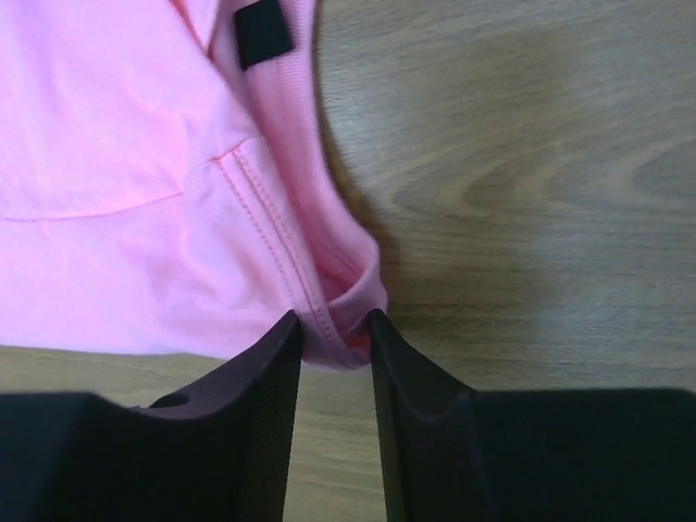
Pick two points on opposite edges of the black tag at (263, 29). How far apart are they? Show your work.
Actual span ≈ 1.6 cm
Opposite edges: (237, 40), (285, 21)
Apparent span = √((285 − 237)² + (40 − 21)²) = 52 px
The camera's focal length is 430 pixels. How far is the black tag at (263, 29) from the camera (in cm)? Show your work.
Distance = focal length × actual span / apparent span = 430 × 1.6 / 52 = 13.2 cm
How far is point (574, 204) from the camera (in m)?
0.12
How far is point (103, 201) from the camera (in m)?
0.17
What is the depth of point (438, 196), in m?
0.14
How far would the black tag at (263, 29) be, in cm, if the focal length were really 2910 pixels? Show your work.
Distance = focal length × actual span / apparent span = 2910 × 1.6 / 52 = 89.5 cm
